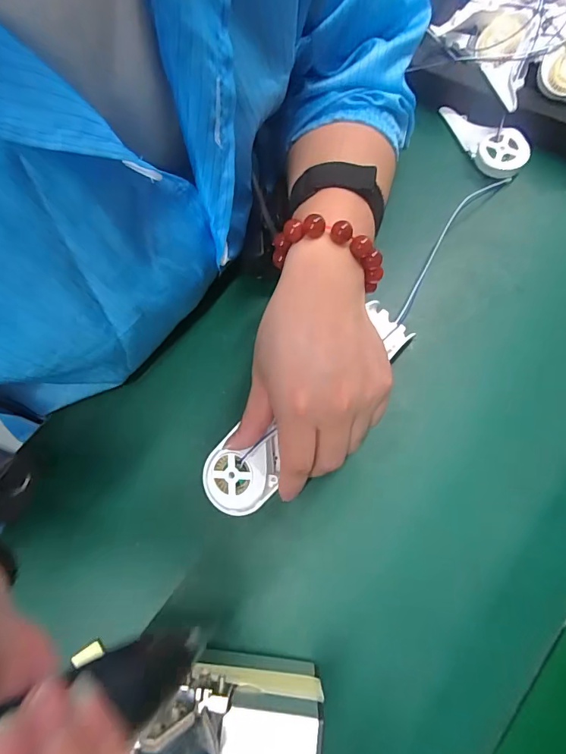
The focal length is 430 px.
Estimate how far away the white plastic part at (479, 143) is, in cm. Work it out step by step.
Endpoints: (440, 116), (529, 145)
True span ≈ 8.5 cm
Span in pixels = √((529 - 440)² + (145 - 116)²) = 94 px
Depth = focal length × true span / span in pixels = 430 × 8.5 / 94 = 38.9 cm
